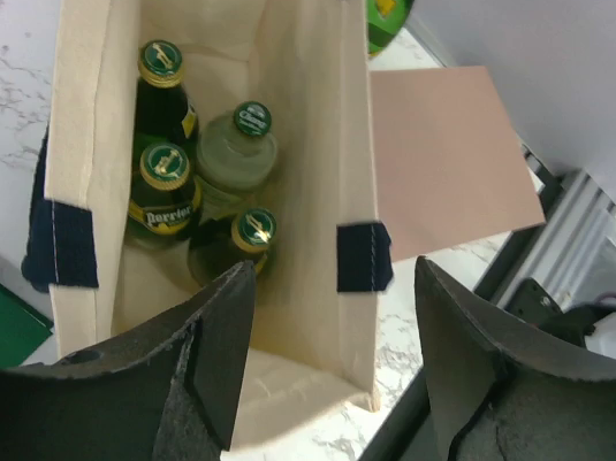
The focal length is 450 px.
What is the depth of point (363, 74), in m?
0.259
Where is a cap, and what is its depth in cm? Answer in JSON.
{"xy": [161, 60], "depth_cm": 28.4}
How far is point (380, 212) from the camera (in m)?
0.527
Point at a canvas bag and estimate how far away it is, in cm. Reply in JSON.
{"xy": [256, 16], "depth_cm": 41.8}
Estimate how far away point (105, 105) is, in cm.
23.4
